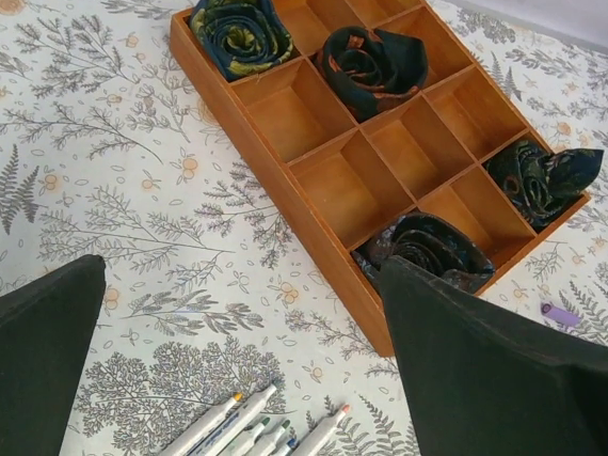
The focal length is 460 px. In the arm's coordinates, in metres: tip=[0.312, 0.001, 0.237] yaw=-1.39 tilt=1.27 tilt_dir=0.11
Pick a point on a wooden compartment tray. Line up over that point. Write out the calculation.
Wooden compartment tray: at (346, 172)
Going straight down, the gripper lands at: (181, 338)
Gap right in the picture ≈ 0.146 m
Gap up in the picture ≈ 0.155 m
Picture right, in the arm's axes = (cos(yaw), sin(yaw)) = (cos(-1.39), sin(-1.39)) = (0.180, -0.984)
Picture up, in the arm's axes = (-sin(yaw), cos(yaw)) = (0.984, 0.180)
Move = gap right * picture right + gap up * picture up = 0.146 * (0.180, -0.984) + 0.155 * (0.984, 0.180) = (0.179, -0.116) m
New position = tip + move = (0.312, 0.001) + (0.179, -0.116) = (0.491, -0.115) m
Distance to move = sqrt(0.179^2 + (-0.116)^2) = 0.213 m
Lined up before moving (within 0.02 m)? 0.213 >= 0.02, so no
